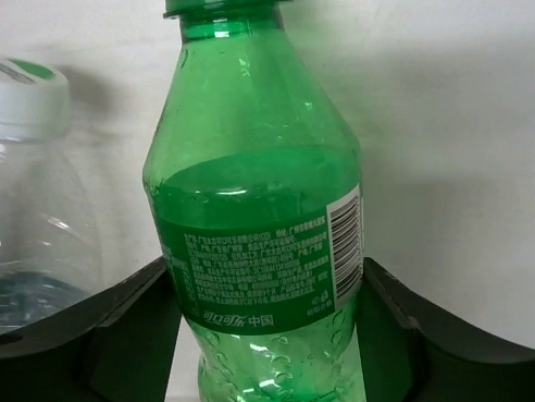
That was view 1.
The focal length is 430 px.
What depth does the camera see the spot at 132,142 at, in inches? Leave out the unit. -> 7.1
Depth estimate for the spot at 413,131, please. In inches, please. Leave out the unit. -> 6.0
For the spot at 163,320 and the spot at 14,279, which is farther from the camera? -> spot at 14,279
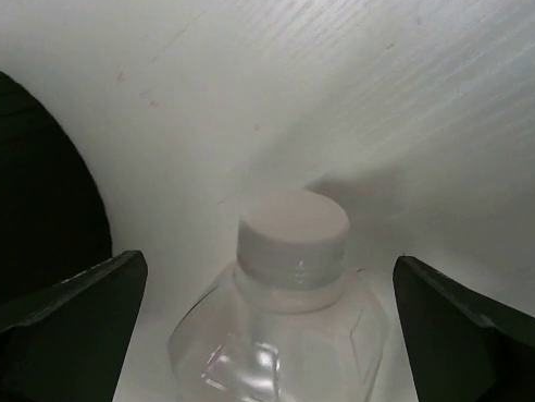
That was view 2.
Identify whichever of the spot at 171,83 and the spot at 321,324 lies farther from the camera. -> spot at 171,83
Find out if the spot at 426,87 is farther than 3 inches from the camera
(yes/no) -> Yes
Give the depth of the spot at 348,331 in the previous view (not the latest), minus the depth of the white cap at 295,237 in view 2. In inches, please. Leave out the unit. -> -1.1
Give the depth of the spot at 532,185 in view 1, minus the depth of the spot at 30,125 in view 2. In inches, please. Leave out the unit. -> -3.7
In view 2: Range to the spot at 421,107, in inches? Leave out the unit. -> 6.0
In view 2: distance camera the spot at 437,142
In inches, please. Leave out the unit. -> 6.1
